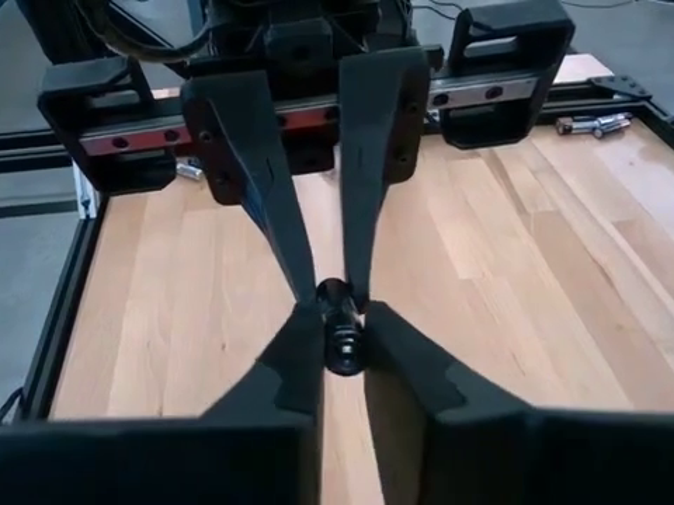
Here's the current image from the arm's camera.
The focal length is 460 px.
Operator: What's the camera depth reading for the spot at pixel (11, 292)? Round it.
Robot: ~146 cm.
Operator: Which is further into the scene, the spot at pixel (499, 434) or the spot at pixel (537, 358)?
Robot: The spot at pixel (537, 358).
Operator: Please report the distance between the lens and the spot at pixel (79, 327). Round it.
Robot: ~42 cm.
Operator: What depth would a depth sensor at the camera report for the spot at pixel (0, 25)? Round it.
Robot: ~305 cm.
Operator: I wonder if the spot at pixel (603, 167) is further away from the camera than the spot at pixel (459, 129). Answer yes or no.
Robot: Yes.
